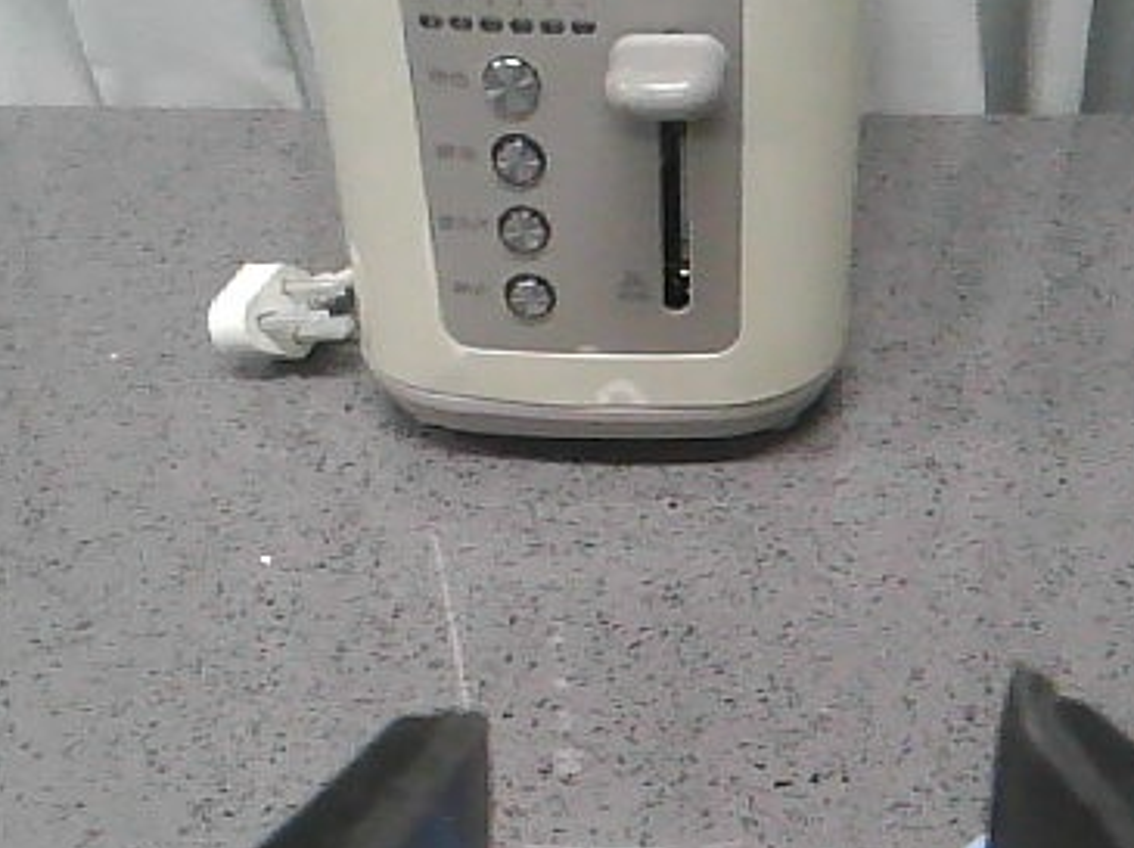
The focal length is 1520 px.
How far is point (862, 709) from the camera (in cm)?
38.8
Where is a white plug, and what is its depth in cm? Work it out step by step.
Pixel: (274, 309)
Endpoints: (209, 310), (337, 310)
Apparent span = 337 - 209 = 128 px
True span ~ 3.9 cm
Depth = focal length * true span / apparent span = 1520 * 3.9 / 128 = 46.3 cm
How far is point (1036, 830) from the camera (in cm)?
10.7
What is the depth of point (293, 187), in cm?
61.3
